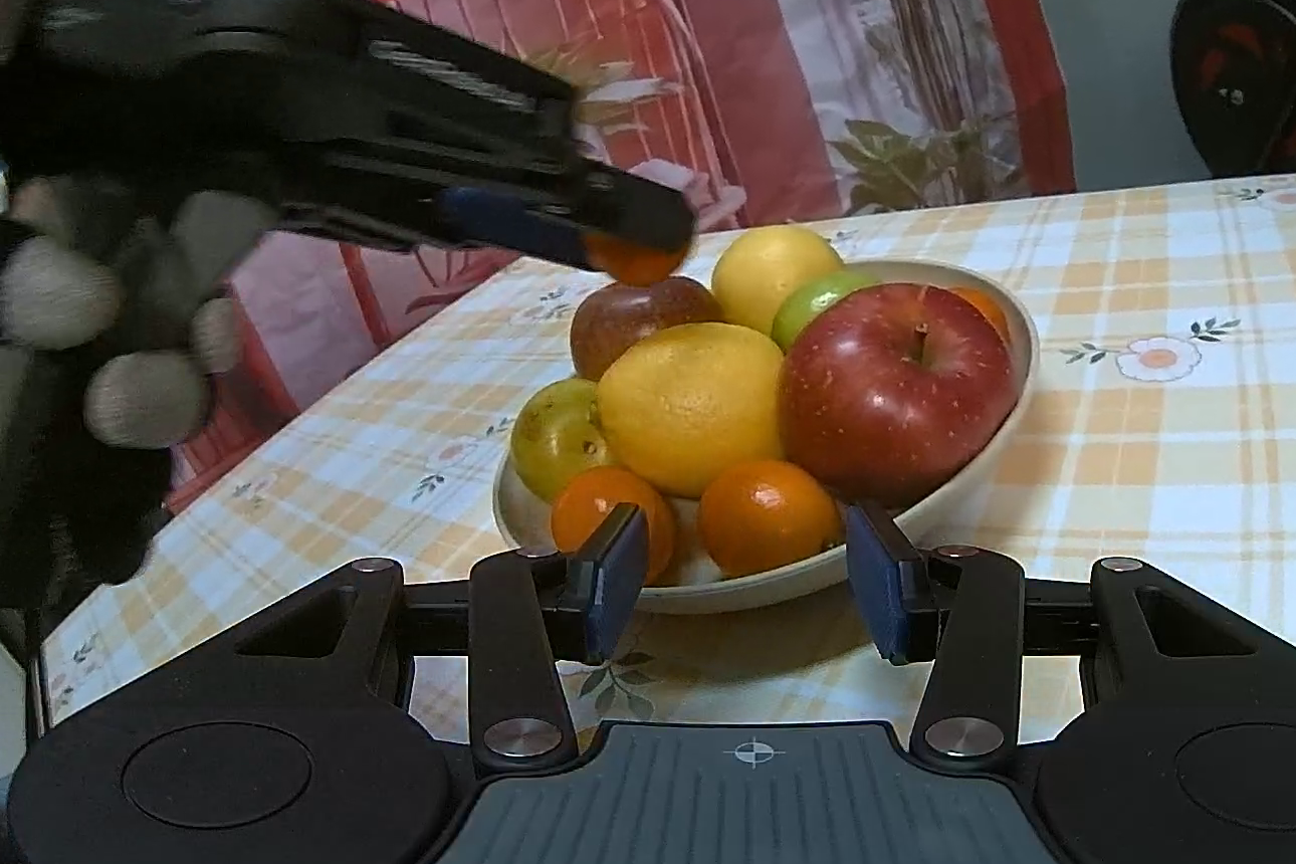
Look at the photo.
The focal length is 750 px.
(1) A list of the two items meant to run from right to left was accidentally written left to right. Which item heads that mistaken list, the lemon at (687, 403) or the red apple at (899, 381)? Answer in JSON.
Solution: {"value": "the lemon"}
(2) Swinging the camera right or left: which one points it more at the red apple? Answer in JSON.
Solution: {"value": "right"}
